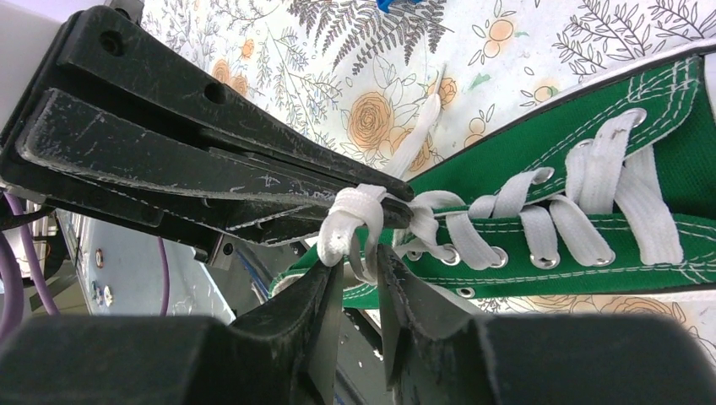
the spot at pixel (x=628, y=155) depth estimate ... 12 centimeters
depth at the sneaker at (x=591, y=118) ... 14 centimeters
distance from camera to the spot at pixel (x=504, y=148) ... 17 centimeters
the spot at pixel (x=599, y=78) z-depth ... 15 centimeters
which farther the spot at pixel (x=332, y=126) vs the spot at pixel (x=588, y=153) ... the spot at pixel (x=332, y=126)
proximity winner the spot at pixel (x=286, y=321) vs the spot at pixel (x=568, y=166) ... the spot at pixel (x=286, y=321)
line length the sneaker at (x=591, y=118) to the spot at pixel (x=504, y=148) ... 4 centimeters
